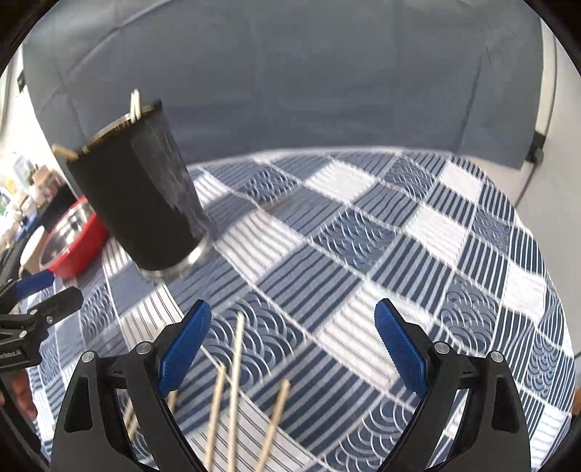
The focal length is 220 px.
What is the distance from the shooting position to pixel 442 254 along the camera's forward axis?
0.201 metres

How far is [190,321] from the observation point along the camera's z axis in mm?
89

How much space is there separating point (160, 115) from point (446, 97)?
15.56 inches

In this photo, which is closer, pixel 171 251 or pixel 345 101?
pixel 171 251

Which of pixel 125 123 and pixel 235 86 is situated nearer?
pixel 125 123

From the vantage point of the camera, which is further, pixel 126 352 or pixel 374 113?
pixel 374 113

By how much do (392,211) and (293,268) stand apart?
0.457ft

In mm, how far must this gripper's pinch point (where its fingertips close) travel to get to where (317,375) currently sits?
70

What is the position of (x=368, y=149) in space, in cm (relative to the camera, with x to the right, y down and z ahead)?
(13.0, -15.3, 33.3)

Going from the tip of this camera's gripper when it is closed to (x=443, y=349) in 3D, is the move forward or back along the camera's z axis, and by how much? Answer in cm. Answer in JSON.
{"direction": "back", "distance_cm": 6.7}

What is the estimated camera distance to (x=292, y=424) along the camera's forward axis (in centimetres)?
12.2

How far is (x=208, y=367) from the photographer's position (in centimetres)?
15.5

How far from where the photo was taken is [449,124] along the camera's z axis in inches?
10.73

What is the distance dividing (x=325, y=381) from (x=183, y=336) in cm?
11.5

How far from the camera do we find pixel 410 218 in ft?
0.776

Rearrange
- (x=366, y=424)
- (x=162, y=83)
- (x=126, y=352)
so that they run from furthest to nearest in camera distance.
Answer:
1. (x=162, y=83)
2. (x=126, y=352)
3. (x=366, y=424)

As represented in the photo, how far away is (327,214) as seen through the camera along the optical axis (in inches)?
10.04

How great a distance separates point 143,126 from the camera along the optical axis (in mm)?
124

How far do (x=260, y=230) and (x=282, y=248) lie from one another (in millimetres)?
36

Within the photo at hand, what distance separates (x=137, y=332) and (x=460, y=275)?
339mm

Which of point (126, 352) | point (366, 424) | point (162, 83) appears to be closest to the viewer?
point (366, 424)

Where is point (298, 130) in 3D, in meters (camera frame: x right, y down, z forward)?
(0.013, -0.174, 0.320)

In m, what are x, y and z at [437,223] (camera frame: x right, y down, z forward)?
(0.179, -0.023, 0.229)

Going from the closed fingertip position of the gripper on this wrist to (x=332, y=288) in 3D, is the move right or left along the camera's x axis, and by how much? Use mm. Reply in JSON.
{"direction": "right", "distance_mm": 36}

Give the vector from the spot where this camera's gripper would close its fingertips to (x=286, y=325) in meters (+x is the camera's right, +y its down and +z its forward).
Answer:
(-0.004, 0.033, 0.047)

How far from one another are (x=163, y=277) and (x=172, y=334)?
16.2cm

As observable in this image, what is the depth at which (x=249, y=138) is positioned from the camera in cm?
33.0
